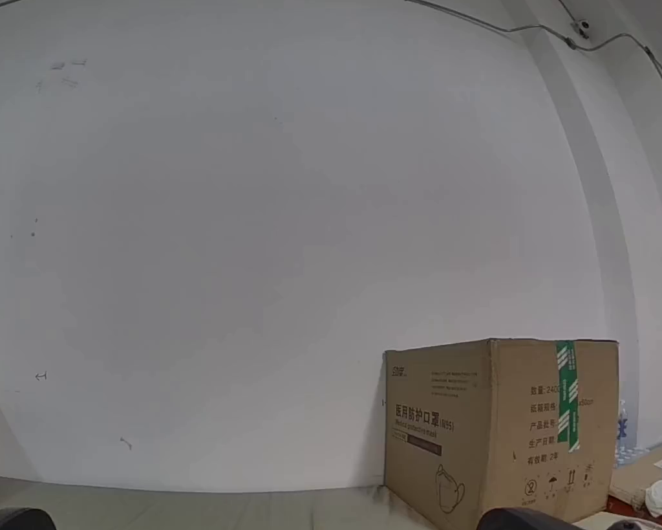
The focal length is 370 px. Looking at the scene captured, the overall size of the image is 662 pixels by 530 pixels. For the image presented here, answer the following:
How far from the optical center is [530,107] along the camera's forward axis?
1.959m

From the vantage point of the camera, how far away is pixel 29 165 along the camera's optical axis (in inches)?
45.77

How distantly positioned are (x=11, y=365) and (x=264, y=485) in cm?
104.3

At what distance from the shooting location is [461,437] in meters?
0.803

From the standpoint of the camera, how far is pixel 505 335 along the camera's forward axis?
148.6 centimetres

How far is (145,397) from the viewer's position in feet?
3.471

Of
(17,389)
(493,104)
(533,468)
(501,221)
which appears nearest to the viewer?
(533,468)

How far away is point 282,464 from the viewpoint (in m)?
1.118

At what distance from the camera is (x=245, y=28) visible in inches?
63.53

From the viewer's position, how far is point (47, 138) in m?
1.214

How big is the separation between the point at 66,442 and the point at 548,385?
1494 millimetres

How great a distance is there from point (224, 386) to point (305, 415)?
302 mm

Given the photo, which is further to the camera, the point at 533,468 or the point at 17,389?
the point at 17,389

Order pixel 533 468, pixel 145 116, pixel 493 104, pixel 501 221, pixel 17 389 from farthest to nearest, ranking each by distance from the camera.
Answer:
pixel 493 104 → pixel 501 221 → pixel 145 116 → pixel 17 389 → pixel 533 468

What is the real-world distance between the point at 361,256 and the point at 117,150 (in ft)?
3.462

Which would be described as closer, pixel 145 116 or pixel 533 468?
pixel 533 468

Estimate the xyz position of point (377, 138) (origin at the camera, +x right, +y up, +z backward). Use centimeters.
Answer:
(21.3, 55.3, -157.3)

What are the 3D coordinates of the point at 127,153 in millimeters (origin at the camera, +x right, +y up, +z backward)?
(-776, 481, -1282)

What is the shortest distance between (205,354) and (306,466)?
1.747 feet

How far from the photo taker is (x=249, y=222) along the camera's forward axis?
1322 mm

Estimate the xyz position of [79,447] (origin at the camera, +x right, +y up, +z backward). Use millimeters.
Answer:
(-855, -603, -938)

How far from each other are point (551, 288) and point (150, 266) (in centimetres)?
177.7

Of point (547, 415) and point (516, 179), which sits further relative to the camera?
point (516, 179)
